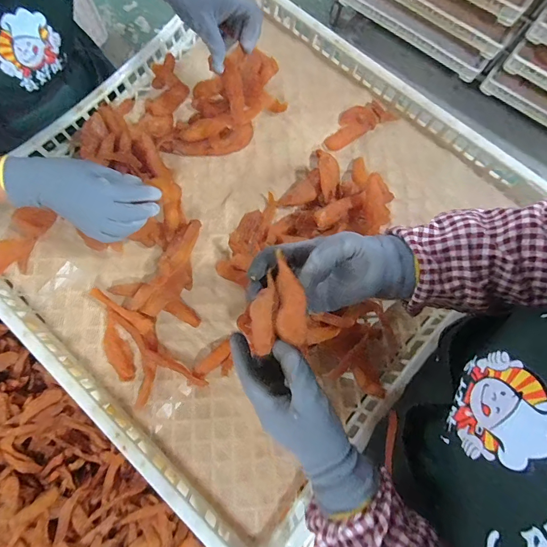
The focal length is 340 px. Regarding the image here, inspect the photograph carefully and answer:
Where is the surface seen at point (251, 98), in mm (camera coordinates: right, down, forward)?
(-36, -277, 530)

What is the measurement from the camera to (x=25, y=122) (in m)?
0.486

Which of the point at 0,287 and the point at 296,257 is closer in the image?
the point at 296,257

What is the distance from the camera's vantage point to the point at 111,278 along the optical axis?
50.0 cm

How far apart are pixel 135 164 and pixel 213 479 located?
0.459 m

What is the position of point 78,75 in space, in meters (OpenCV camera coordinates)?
(-0.320, -0.324, 0.529)

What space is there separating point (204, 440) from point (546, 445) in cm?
36.4

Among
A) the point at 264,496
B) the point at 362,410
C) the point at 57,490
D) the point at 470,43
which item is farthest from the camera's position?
the point at 470,43

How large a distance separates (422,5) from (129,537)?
1.770 metres

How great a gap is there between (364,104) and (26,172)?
512 mm

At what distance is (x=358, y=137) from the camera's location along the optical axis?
569mm

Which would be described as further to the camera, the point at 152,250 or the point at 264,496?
the point at 152,250

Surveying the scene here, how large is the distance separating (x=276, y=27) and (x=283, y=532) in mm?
770

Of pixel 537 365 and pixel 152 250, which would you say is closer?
pixel 537 365

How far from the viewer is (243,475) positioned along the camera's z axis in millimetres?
445

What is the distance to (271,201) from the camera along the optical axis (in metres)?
0.540

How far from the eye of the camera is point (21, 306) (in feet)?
1.538

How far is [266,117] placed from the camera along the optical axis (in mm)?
587

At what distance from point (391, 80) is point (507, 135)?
1.013 m

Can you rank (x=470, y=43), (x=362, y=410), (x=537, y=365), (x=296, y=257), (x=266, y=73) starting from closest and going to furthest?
1. (x=537, y=365)
2. (x=296, y=257)
3. (x=362, y=410)
4. (x=266, y=73)
5. (x=470, y=43)

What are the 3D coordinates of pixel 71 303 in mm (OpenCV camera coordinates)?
(-295, 43, 481)

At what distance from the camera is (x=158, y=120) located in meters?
0.563

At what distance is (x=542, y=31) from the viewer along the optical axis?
3.242 ft
